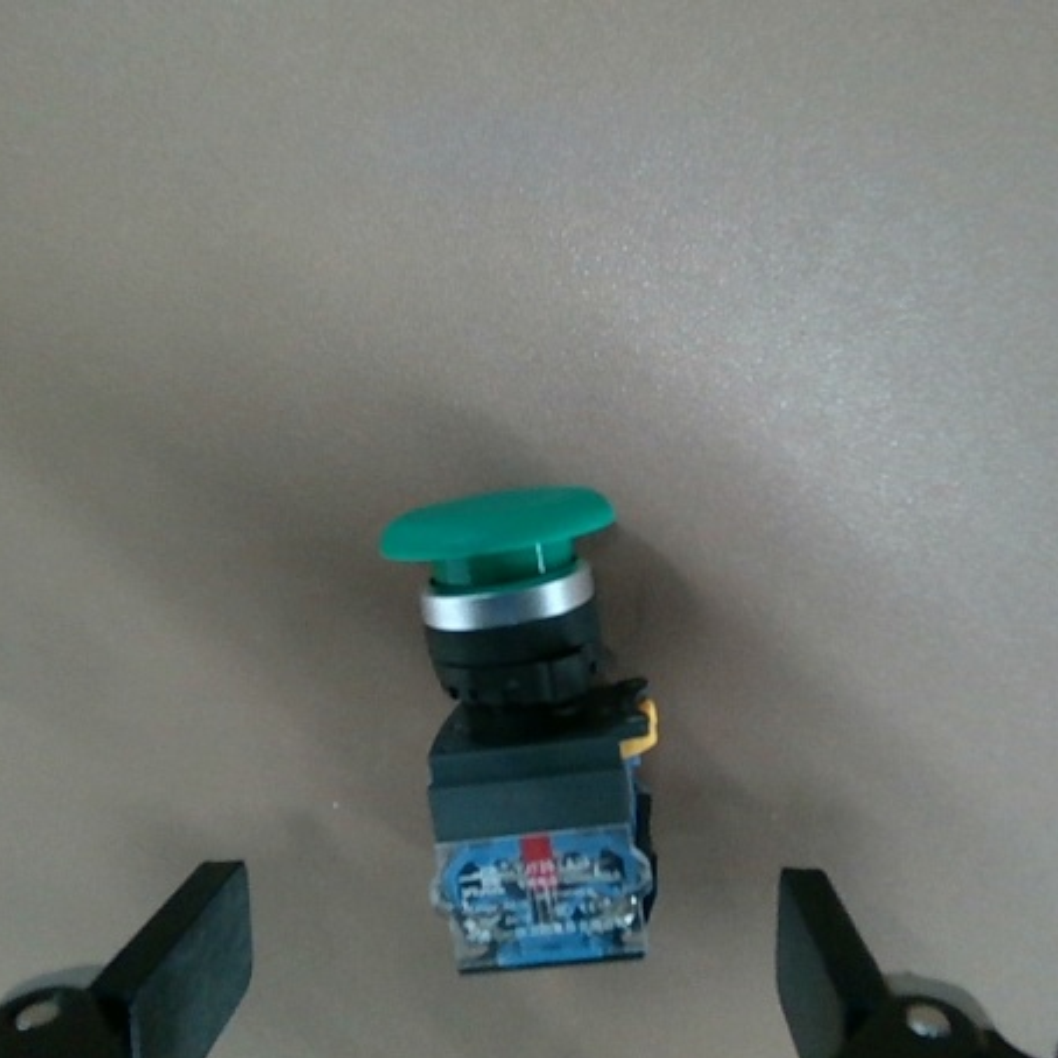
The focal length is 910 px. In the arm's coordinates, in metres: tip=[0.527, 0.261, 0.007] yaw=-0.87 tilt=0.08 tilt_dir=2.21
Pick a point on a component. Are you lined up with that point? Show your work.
Component: pixel (546, 863)
Going straight down, the gripper lands at: (522, 891)
Gap right in the picture ≈ 0.007 m
Gap up in the picture ≈ 0.013 m
Picture right, in the arm's axes = (cos(yaw), sin(yaw)) = (cos(-0.87), sin(-0.87)) = (0.645, -0.764)
Picture up, in the arm's axes = (-sin(yaw), cos(yaw)) = (0.764, 0.645)
Move = gap right · picture right + gap up · picture up = 0.007 · (0.645, -0.764) + 0.013 · (0.764, 0.645) = (0.014, 0.003) m
Target = tip + move = (0.527, 0.261) + (0.014, 0.003) = (0.541, 0.264) m
Length of the move = √(0.014² + 0.003²) = 0.014 m
Lined up (within 0.02 m)? 0.014 < 0.02, so yes
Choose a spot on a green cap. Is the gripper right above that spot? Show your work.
Green cap: pixel (499, 537)
Going straight down, the gripper lands at: (522, 891)
Gap right in the picture ≈ 0.001 m
Gap up in the picture ≈ 0.067 m
Picture right, in the arm's axes = (cos(yaw), sin(yaw)) = (cos(-0.87), sin(-0.87)) = (0.645, -0.764)
Picture up, in the arm's axes = (-sin(yaw), cos(yaw)) = (0.764, 0.645)
Move = gap right · picture right + gap up · picture up = 0.001 · (0.645, -0.764) + 0.067 · (0.764, 0.645) = (0.052, 0.042) m
Target = tip + move = (0.527, 0.261) + (0.052, 0.042) = (0.579, 0.303) m
Length of the move = √(0.052² + 0.042²) = 0.067 m
Lined up (within 0.02 m)? 0.067 ≥ 0.02, so no
